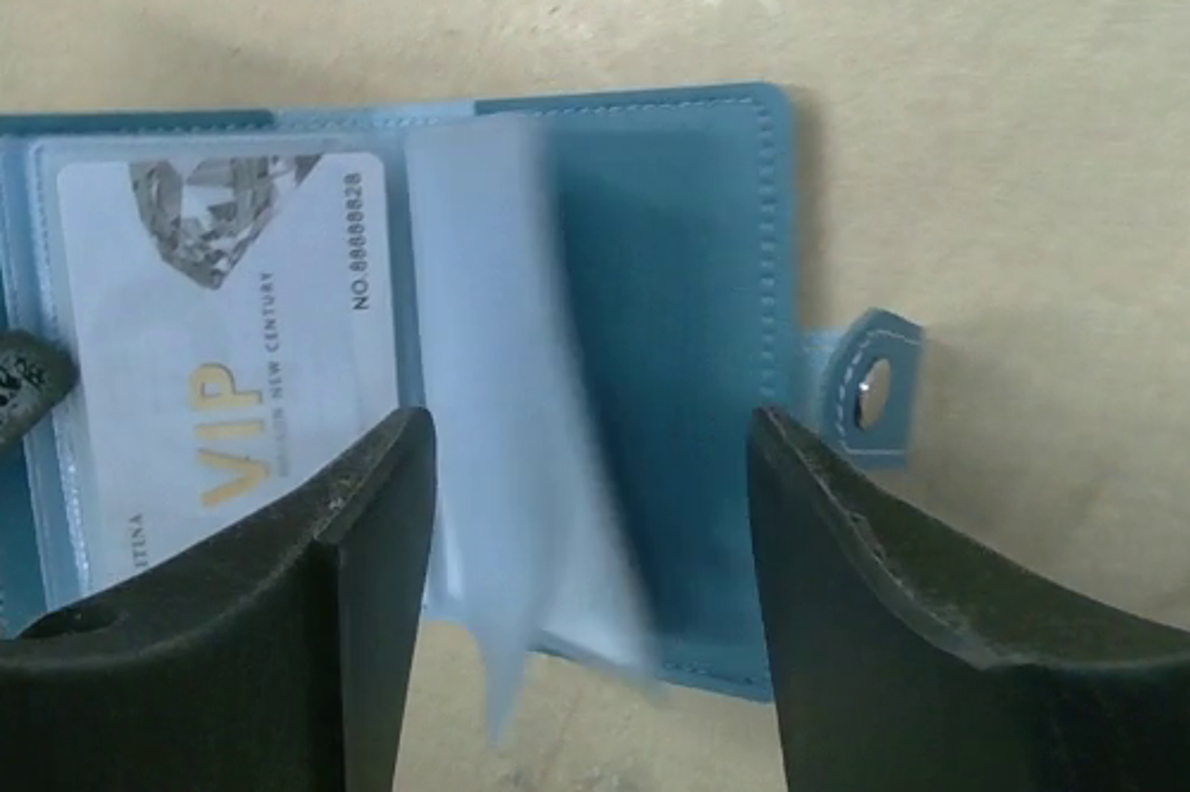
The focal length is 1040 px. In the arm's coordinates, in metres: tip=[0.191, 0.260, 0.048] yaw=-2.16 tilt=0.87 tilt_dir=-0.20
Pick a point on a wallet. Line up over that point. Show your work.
Wallet: at (515, 260)
Going straight down, the gripper lands at: (673, 391)
Offset right in the picture ≈ -0.023 m
Offset up in the picture ≈ 0.023 m
Picture right, in the arm's axes = (cos(yaw), sin(yaw)) = (cos(-2.16), sin(-2.16)) = (-0.556, -0.831)
Picture up, in the arm's axes = (-sin(yaw), cos(yaw)) = (0.831, -0.556)
Move = offset right × picture right + offset up × picture up = -0.023 × (-0.556, -0.831) + 0.023 × (0.831, -0.556) = (0.032, 0.006) m
New position = tip + move = (0.191, 0.260) + (0.032, 0.006) = (0.223, 0.266) m
Length of the move = √(0.032² + 0.006²) = 0.033 m
Lined up already (within 0.02 m)? 0.033 ≥ 0.02, so no
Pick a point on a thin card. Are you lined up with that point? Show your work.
Thin card: at (227, 248)
Going straight down, the gripper lands at: (673, 391)
Offset right in the picture ≈ -0.070 m
Offset up in the picture ≈ 0.025 m
Picture right, in the arm's axes = (cos(yaw), sin(yaw)) = (cos(-2.16), sin(-2.16)) = (-0.556, -0.831)
Picture up, in the arm's axes = (-sin(yaw), cos(yaw)) = (0.831, -0.556)
Move = offset right × picture right + offset up × picture up = -0.070 × (-0.556, -0.831) + 0.025 × (0.831, -0.556) = (0.060, 0.044) m
New position = tip + move = (0.191, 0.260) + (0.060, 0.044) = (0.251, 0.304) m
Length of the move = √(0.060² + 0.044²) = 0.074 m
Lined up (within 0.02 m)? 0.074 ≥ 0.02, so no
